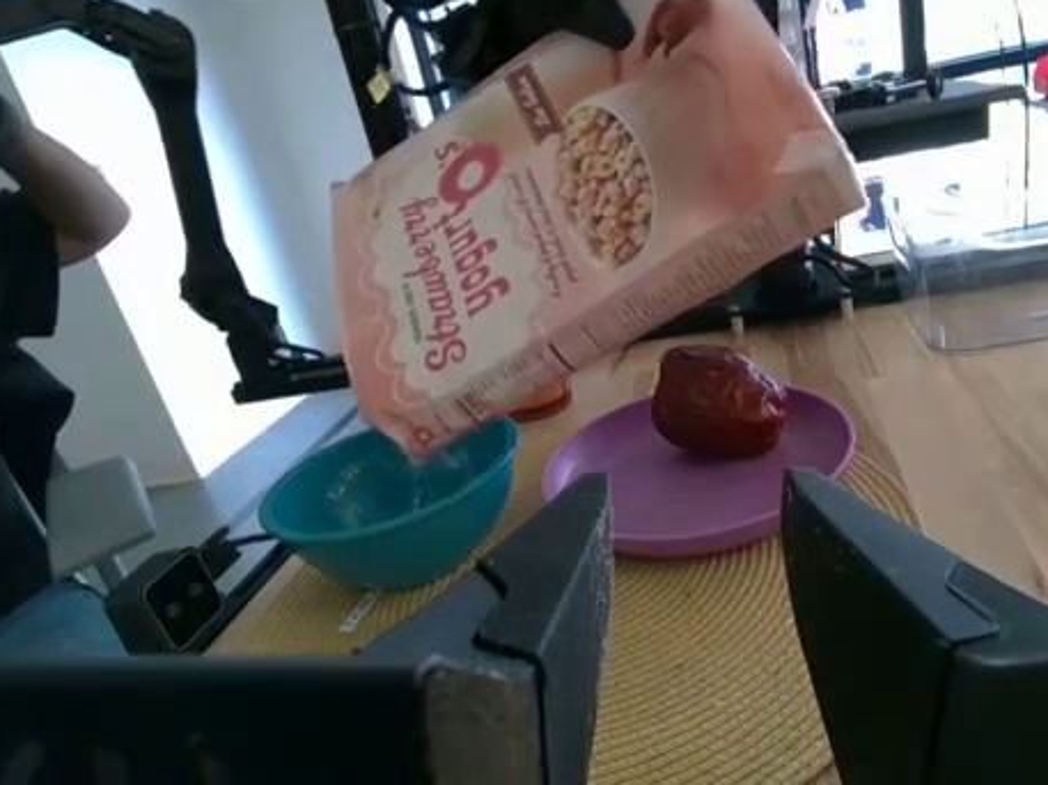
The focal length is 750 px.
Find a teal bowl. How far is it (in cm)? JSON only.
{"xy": [352, 506], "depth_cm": 47.9}
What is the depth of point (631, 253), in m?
0.345
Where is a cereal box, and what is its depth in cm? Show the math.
Position in the image: (631, 168)
Edge pixels: (345, 327), (788, 58)
Span in pixels = √((788 − 345)² + (327 − 58)²) = 518 px
True span ≈ 27.4 cm
Depth = focal length × true span ÷ span in pixels = 750 × 27.4 ÷ 518 = 39.7 cm
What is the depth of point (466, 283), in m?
0.393
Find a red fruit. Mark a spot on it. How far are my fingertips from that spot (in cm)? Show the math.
Where the fingertips would meet: at (702, 503), depth ≈ 10.9 cm
Red fruit: at (718, 405), depth ≈ 46.0 cm
Forward = object depth − fingertip depth = 46.0 − 10.9 = 35.1 cm
Right of the fingertips ≈ 4.4 cm
Down from the fingertips ≈ -0.1 cm
Distance = √(forward² + right² + down²) = √(35.1² + 4.4² + (-0.1)²) = 35.4 cm
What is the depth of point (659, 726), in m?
0.304
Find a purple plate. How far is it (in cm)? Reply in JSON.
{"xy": [693, 506], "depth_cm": 44.7}
